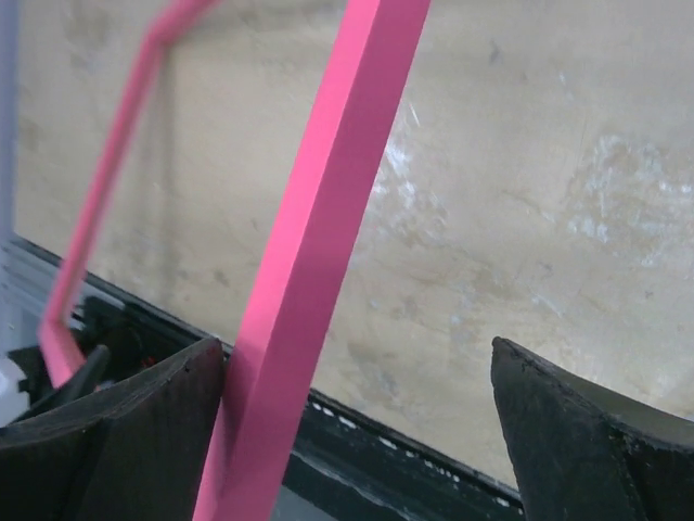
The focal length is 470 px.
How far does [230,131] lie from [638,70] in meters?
0.36

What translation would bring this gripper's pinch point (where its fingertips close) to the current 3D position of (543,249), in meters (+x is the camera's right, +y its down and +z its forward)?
(0.147, -0.037, 0.206)

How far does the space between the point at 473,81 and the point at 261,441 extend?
0.32m

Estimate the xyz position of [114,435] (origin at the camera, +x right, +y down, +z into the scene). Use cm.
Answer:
(-3.9, 2.9, 8.0)

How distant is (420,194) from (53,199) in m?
0.52

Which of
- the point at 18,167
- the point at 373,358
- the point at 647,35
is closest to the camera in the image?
the point at 647,35

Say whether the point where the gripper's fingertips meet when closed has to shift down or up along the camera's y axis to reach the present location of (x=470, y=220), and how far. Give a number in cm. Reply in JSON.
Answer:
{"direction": "up", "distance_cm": 6.0}

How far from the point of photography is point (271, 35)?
445mm

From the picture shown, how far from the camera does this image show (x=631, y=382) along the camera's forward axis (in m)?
0.34

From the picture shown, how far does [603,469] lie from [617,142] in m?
0.31

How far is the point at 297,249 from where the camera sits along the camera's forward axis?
0.14 meters

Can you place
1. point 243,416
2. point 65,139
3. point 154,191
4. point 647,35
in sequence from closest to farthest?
point 243,416 < point 647,35 < point 154,191 < point 65,139

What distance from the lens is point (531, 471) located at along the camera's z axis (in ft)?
0.36

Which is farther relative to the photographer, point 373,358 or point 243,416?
point 373,358

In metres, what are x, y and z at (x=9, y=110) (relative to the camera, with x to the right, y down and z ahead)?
(-0.466, -0.207, 0.664)

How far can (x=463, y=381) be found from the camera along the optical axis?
39.9 cm

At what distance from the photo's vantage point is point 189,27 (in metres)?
0.49

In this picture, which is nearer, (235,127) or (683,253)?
(683,253)

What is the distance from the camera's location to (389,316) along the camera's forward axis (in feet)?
1.40

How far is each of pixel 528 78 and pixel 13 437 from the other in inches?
14.39

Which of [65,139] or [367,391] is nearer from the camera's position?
[367,391]

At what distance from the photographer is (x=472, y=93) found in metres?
0.36

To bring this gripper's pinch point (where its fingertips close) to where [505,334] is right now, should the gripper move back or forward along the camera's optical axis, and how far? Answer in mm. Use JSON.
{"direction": "forward", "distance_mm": 228}

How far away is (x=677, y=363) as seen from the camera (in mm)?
320

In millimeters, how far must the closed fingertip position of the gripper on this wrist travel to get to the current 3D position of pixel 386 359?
294

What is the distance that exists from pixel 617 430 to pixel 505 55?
13.30 inches

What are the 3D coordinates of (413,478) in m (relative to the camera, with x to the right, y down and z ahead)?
(0.063, 0.205, 0.438)
